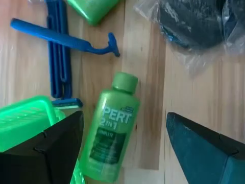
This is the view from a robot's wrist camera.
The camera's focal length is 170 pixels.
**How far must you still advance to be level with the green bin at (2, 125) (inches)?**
Around 1.5 inches to go.

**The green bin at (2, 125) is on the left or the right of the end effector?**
Left, that's it.

